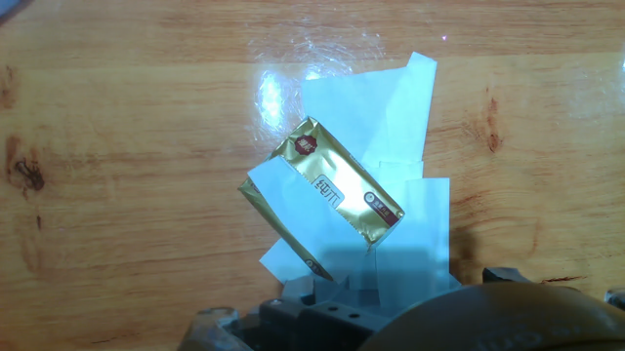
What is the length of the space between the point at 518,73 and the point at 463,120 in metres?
0.067

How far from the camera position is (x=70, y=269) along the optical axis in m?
0.430

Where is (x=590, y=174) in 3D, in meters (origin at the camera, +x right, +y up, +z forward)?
(0.259, 0.004, 0.423)

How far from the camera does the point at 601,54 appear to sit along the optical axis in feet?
1.376

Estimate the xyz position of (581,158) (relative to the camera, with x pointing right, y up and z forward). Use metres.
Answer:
(0.250, 0.019, 0.423)

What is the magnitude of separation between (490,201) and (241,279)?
0.251 metres

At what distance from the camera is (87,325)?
1.413ft

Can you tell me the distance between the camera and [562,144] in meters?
0.422

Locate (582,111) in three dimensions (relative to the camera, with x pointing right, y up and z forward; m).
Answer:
(0.250, 0.064, 0.421)

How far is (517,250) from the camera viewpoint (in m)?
0.426

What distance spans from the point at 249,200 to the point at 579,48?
341 mm

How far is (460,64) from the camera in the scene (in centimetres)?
42.1

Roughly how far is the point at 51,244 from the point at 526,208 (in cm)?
45.9

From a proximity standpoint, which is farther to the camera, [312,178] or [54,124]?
[54,124]

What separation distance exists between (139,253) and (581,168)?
0.432 meters

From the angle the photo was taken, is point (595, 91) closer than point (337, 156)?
No

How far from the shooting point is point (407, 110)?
16.51 inches

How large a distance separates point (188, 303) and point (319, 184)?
0.603 ft

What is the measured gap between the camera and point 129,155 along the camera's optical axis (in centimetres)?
42.6

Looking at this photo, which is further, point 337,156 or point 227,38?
point 227,38

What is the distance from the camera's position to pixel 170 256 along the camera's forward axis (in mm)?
429
